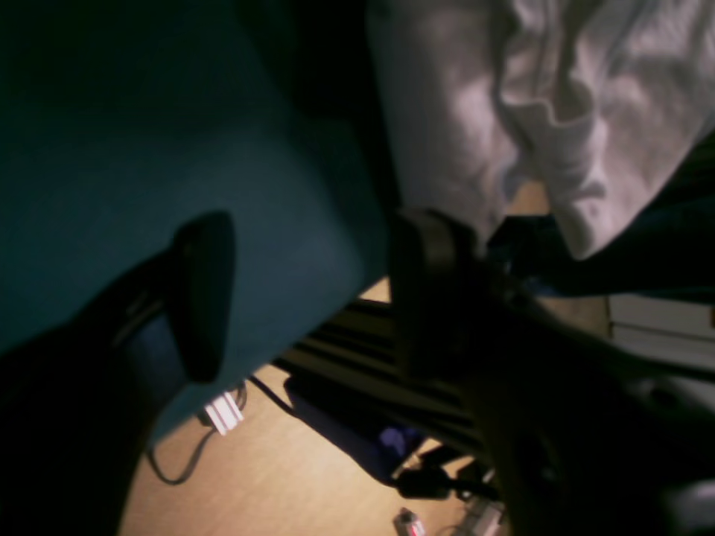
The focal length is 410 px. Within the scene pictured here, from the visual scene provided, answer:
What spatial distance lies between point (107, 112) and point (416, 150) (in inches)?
4.39

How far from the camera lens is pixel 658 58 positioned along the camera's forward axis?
7.95 inches

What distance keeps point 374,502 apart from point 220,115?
141.4 cm

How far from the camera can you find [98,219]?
10.0 centimetres

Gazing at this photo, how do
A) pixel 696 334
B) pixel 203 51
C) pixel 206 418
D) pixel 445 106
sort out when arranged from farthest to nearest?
pixel 696 334 > pixel 206 418 > pixel 445 106 > pixel 203 51

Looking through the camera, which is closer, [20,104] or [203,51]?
[20,104]

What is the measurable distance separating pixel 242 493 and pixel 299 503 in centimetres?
19.5

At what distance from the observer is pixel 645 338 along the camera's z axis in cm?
250.5

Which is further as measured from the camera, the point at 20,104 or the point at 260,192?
the point at 260,192

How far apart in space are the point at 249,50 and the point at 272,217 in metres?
0.052

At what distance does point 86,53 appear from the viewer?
0.313ft

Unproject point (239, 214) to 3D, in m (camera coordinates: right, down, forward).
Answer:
(-0.038, -0.017, 0.126)

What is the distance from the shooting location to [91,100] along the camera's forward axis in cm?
9.7

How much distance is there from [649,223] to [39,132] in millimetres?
935

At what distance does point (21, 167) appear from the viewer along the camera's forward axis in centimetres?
8.9

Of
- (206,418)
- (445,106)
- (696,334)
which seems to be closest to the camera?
(445,106)

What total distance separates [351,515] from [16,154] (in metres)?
1.382

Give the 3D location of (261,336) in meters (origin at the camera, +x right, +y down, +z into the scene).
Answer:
(-0.033, 0.024, 0.137)

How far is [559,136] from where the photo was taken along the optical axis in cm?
18.0

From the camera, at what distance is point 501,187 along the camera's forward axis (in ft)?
0.610

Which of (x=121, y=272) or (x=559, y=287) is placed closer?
(x=121, y=272)

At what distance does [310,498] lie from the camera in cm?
111.5

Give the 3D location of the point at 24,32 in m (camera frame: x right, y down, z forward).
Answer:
(-0.077, -0.055, 0.087)
